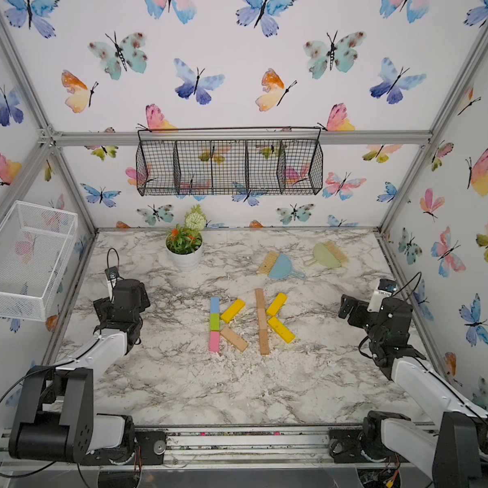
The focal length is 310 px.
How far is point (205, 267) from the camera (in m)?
1.116
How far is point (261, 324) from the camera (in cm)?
96.3
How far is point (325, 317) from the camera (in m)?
0.989
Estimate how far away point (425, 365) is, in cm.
57.8
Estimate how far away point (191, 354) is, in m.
0.912
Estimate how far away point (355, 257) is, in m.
1.147
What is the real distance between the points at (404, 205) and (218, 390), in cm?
93.8
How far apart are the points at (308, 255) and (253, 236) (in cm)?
22.5
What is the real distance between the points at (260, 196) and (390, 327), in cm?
67.2
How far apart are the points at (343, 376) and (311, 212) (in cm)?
62.6
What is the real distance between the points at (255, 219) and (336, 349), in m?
0.581
